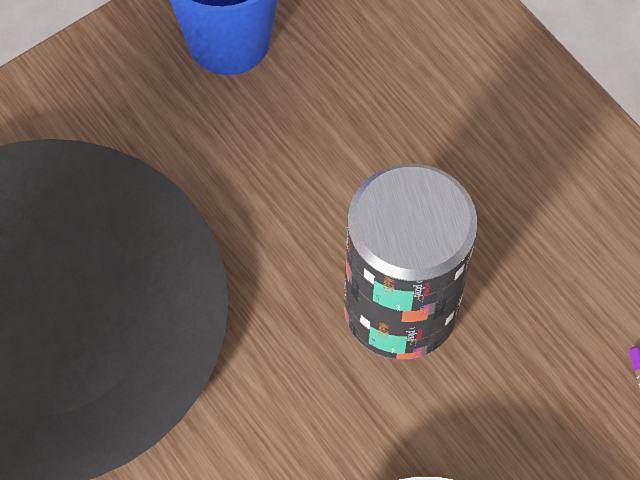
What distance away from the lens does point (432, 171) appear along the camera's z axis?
0.79m

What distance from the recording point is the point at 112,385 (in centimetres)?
86.5

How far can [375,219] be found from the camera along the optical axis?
77.9 cm

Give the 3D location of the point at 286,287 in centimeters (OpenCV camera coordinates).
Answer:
(-2.0, 2.8, 89.6)

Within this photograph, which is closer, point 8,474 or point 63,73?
point 8,474

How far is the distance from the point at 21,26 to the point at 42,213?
96.6cm

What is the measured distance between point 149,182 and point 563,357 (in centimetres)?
26.2

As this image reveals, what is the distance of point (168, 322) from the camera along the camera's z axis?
2.877 ft

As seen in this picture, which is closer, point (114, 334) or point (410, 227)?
point (410, 227)

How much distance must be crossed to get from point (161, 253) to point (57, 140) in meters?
0.10

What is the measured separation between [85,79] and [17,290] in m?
0.15

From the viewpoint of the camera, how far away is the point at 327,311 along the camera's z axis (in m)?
0.89

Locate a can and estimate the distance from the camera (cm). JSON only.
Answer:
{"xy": [407, 259], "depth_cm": 77.0}

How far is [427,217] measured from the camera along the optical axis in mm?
779

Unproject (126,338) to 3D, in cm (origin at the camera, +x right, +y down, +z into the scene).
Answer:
(-11.1, 5.6, 87.7)

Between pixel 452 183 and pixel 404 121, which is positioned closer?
pixel 452 183

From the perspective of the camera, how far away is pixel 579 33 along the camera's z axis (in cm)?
182.5

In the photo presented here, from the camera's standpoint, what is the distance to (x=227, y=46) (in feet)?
3.00
